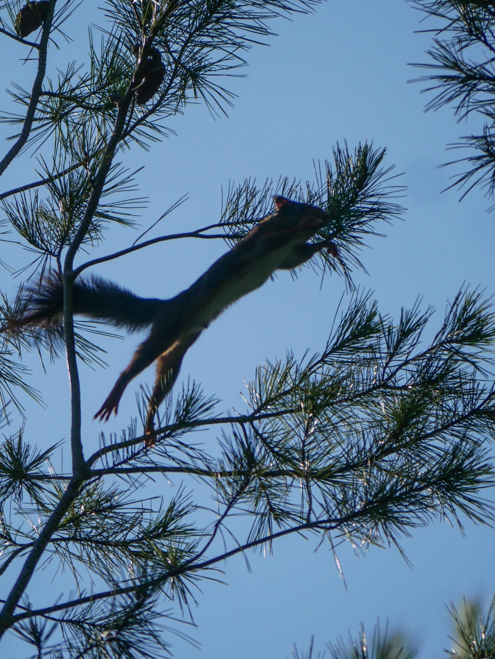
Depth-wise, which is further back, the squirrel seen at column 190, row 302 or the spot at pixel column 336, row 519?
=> The squirrel seen at column 190, row 302.
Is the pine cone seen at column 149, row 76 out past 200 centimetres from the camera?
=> Nope.
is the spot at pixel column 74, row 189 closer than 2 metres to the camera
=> Yep.
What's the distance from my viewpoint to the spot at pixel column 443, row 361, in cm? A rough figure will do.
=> Around 76 centimetres.
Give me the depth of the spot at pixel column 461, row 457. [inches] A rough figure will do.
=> Around 28 inches.
